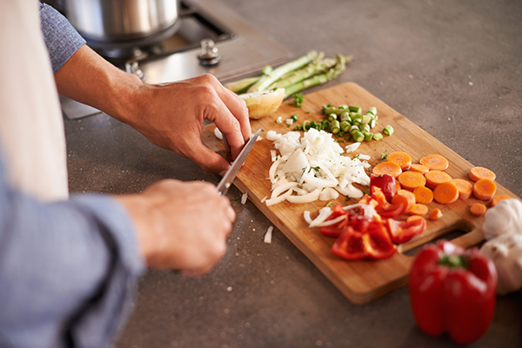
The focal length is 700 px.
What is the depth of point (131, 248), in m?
0.601
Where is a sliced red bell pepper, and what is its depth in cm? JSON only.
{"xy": [364, 243], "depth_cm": 73.8}
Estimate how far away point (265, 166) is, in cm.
88.3
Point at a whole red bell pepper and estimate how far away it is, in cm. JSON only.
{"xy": [452, 291], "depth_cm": 63.8}
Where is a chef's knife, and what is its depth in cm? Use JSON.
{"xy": [237, 163], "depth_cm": 84.1}
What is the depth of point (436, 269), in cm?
64.4
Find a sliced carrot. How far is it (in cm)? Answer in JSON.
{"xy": [387, 169], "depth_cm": 85.4}
